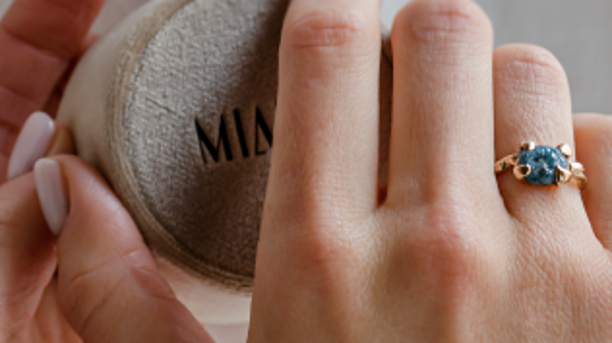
camera-to-ring setting distance: 25.5 cm
the beige fabric ring box at 194,126 depth: 27.2 cm
